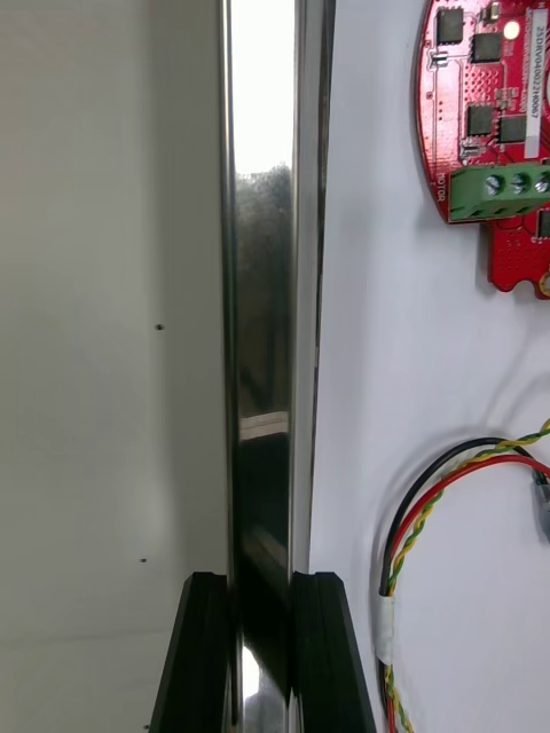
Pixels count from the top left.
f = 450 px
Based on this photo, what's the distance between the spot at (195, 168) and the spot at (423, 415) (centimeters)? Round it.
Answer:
9 centimeters.
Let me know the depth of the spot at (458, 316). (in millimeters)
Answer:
124 millimeters.
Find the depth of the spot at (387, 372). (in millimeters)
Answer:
124 millimeters.
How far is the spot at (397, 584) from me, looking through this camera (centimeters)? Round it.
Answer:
14 centimeters.
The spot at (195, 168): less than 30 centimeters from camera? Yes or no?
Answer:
Yes.
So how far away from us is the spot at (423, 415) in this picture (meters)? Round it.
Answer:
0.13 meters.
